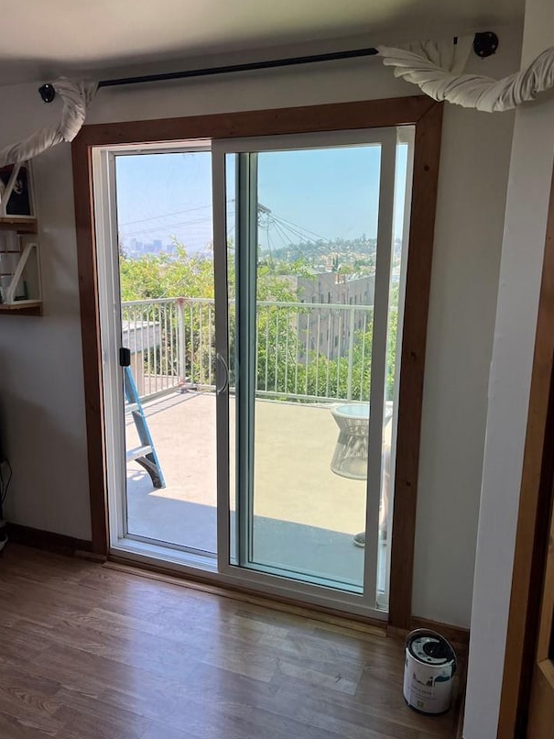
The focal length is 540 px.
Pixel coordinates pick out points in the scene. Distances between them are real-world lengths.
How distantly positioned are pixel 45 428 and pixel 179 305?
2060 mm

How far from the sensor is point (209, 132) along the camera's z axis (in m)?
2.26

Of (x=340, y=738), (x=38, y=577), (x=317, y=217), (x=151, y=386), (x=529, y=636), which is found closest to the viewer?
(x=529, y=636)

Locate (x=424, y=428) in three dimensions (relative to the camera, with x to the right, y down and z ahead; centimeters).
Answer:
(59, 24, 216)

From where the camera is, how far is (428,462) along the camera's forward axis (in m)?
2.17

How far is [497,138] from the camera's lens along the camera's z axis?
1.89 metres

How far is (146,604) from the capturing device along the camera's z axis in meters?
2.48

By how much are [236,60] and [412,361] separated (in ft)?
4.54

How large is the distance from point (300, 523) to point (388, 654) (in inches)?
25.8

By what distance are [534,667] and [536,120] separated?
57.6 inches

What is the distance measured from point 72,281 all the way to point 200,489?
63.9 inches

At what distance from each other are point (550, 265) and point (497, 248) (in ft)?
2.13

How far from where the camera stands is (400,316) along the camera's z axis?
220cm

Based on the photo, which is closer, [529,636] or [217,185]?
[529,636]

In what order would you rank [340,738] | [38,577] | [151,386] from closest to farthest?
1. [340,738]
2. [38,577]
3. [151,386]

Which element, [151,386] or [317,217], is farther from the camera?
[151,386]

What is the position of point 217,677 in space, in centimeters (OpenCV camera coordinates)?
(-23, 117, 204)

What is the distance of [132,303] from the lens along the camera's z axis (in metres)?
4.17

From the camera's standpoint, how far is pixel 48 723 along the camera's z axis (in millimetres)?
1826

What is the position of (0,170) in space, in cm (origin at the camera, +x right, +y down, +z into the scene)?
(-130, -93, 253)

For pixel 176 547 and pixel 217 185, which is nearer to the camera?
pixel 217 185

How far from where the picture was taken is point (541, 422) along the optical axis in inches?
54.9

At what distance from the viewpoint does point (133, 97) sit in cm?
236
